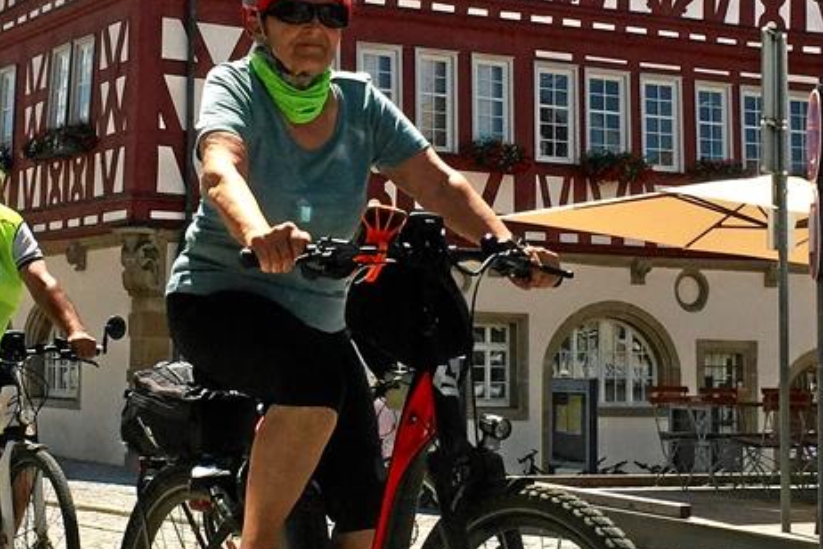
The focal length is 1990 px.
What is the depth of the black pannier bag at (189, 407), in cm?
469.5
